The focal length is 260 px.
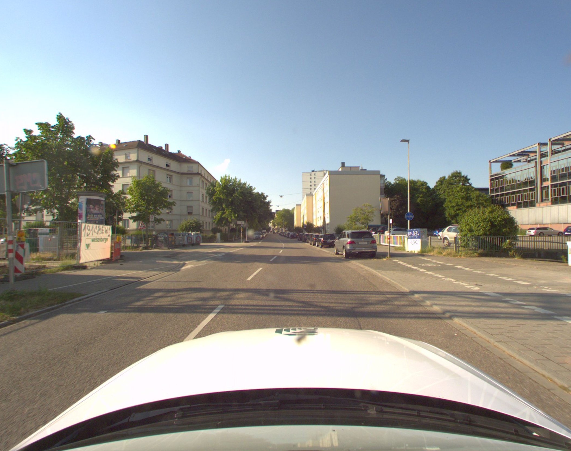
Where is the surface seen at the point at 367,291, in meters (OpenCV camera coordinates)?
(2.13, 1.68, 6.75)

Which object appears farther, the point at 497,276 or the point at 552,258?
the point at 552,258

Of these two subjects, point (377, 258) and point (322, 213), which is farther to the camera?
point (322, 213)

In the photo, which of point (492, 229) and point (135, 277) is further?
point (492, 229)

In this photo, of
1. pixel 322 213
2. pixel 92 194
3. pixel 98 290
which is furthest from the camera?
pixel 322 213

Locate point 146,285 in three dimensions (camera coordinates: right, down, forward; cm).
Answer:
(-428, 182, 827)

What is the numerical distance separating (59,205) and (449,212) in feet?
206

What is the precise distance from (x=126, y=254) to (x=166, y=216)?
3203cm

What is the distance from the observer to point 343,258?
1643 cm

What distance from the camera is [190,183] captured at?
2371 inches

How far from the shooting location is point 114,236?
16.3 metres

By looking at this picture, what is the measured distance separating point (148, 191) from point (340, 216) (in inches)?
1736

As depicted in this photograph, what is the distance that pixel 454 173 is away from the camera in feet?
206

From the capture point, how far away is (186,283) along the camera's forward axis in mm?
8374

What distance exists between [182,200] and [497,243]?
53.4 m

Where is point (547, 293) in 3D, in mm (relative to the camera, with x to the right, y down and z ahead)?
(6236, 1600, 6045)

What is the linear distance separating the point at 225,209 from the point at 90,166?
26.4 meters

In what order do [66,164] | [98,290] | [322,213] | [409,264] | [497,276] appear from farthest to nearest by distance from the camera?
[322,213] → [66,164] → [409,264] → [497,276] → [98,290]

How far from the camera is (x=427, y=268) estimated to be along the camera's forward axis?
1071 cm

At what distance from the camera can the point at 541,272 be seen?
9.01 metres

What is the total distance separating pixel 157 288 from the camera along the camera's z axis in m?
7.62

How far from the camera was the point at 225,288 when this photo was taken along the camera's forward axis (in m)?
7.37

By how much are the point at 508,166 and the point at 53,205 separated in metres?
75.3
